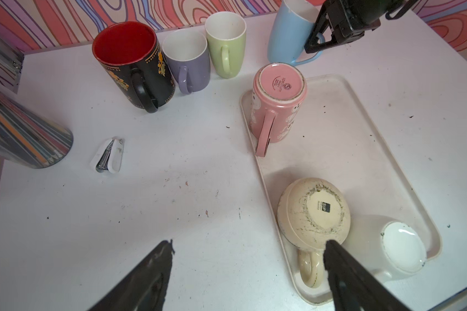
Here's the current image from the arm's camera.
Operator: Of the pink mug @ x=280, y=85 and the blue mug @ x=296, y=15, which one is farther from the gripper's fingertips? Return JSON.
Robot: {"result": "blue mug"}
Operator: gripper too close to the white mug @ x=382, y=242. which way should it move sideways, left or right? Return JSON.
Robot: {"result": "left"}
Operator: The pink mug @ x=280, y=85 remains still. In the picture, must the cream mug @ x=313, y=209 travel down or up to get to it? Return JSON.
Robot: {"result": "up"}
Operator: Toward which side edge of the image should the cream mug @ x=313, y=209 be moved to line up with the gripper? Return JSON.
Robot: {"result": "left"}
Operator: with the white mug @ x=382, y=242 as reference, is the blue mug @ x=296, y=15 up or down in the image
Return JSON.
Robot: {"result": "up"}
